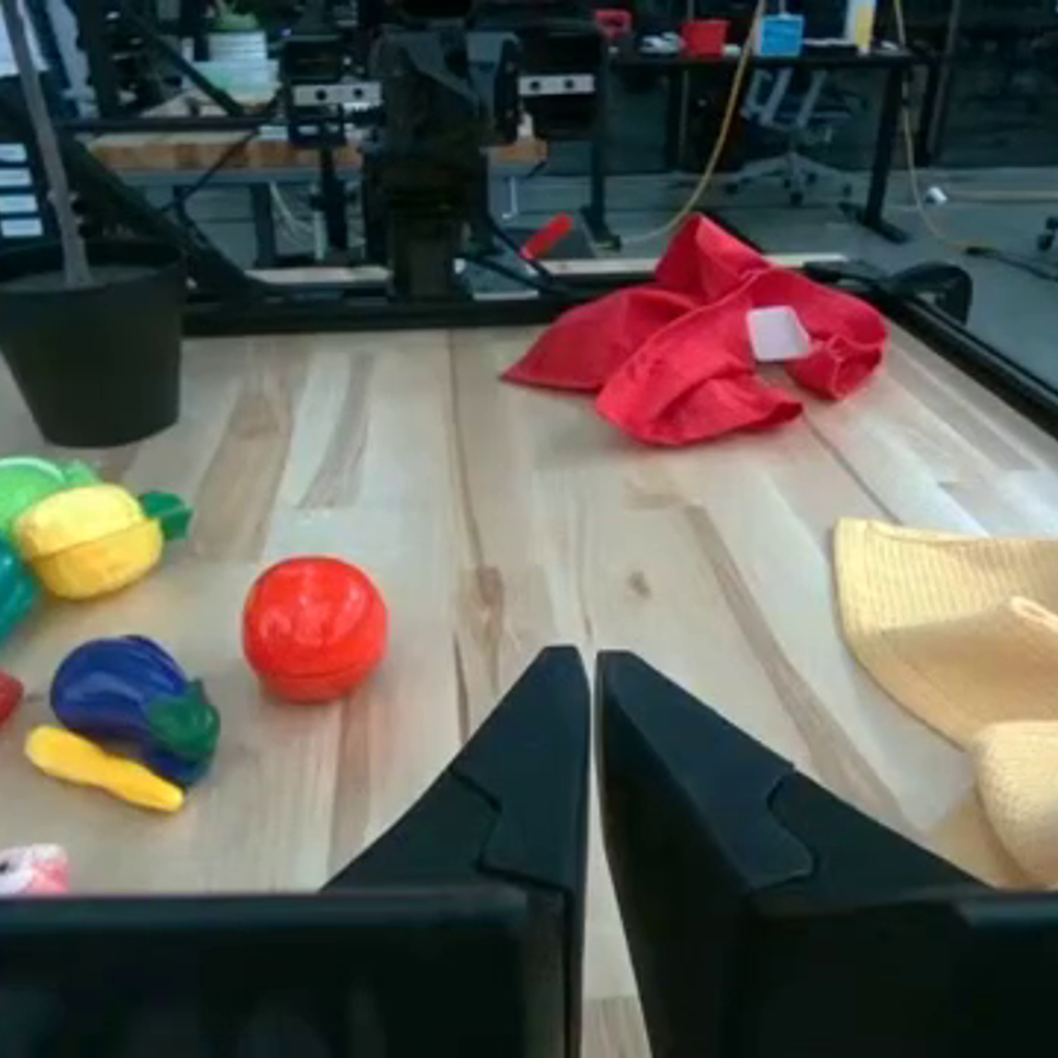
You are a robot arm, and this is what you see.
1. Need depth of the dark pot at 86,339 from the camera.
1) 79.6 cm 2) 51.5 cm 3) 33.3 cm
2)
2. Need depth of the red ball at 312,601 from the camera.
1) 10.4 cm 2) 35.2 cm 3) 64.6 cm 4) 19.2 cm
2)
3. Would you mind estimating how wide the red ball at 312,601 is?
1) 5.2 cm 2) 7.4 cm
1)
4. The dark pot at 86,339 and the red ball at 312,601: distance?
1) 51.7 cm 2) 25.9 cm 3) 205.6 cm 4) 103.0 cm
2)
